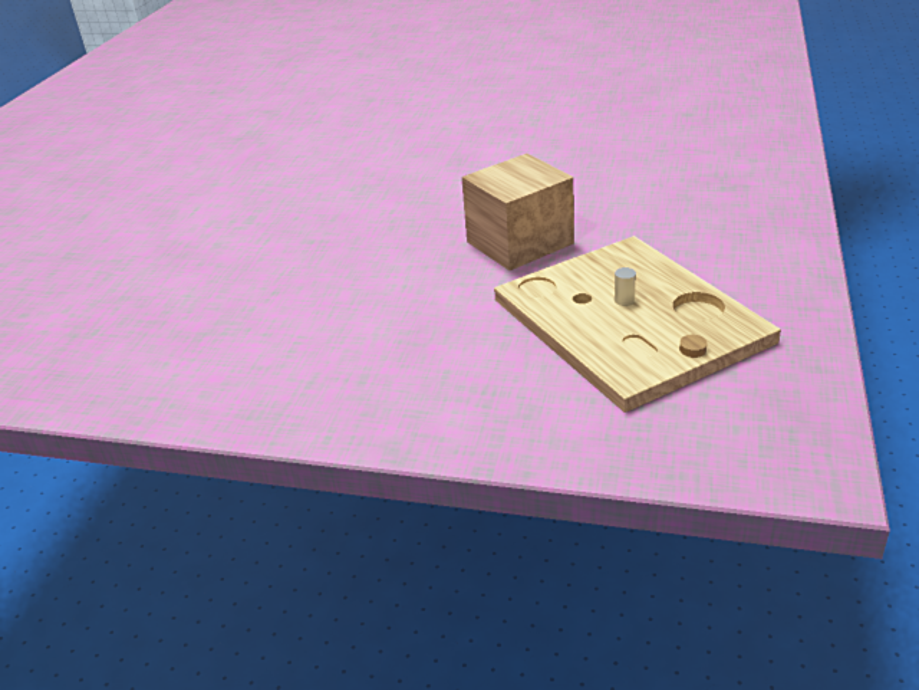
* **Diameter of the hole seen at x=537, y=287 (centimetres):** 3cm
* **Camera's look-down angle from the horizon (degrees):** 36°
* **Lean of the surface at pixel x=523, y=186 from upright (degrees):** 90°
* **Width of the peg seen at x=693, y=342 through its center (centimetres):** 2cm
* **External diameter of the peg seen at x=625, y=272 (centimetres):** 2cm
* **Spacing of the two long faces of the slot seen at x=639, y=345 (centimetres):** 2cm
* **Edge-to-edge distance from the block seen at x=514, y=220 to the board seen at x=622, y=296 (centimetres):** 3cm
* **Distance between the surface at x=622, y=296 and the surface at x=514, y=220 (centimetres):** 13cm
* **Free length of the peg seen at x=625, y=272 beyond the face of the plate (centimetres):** 3cm
